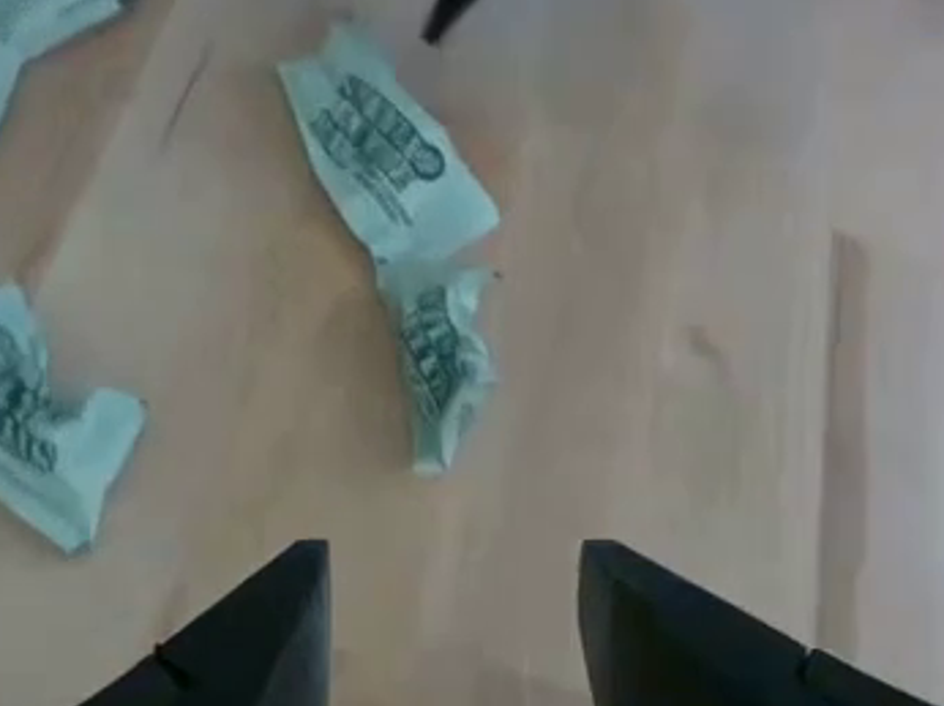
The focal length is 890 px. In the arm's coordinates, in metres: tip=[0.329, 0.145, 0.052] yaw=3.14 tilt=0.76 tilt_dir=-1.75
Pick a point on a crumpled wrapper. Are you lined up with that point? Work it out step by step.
Crumpled wrapper: pixel (437, 361)
Going straight down, the gripper lands at: (390, 660)
Gap right in the picture ~ 0.009 m
Gap up in the picture ~ 0.060 m
Picture right, in the arm's axes = (cos(yaw), sin(yaw)) = (cos(3.14), sin(3.14)) = (-1.000, 0.002)
Picture up, in the arm's axes = (-sin(yaw), cos(yaw)) = (-0.002, -1.000)
Move = gap right * picture right + gap up * picture up = 0.009 * (-1.000, 0.002) + 0.060 * (-0.002, -1.000) = (-0.009, -0.060) m
Goal = tip + move = (0.329, 0.145) + (-0.009, -0.060) = (0.320, 0.085) m
Distance to move = sqrt((-0.009)**2 + (-0.060)**2) = 0.061 m
Lined up (within 0.02 m)? 0.061 >= 0.02, so no
